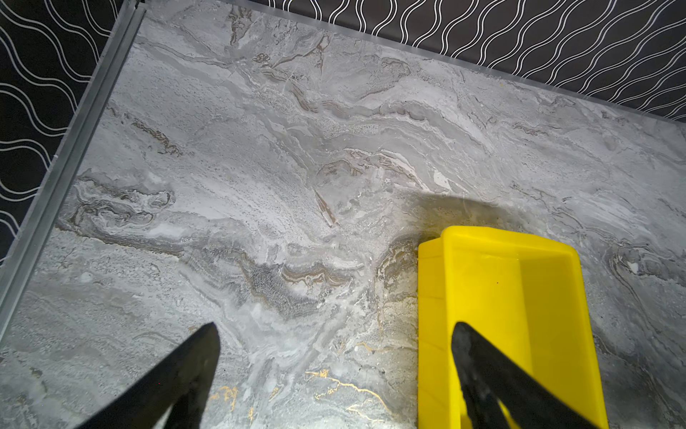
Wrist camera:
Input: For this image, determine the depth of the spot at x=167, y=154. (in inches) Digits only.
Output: 12
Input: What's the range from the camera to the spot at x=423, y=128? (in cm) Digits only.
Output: 39
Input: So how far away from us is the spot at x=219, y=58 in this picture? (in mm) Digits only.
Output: 347
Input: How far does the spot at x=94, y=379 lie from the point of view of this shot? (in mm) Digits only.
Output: 232
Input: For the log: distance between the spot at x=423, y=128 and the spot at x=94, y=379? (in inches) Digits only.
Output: 19
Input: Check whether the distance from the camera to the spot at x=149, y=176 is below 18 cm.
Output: Nope
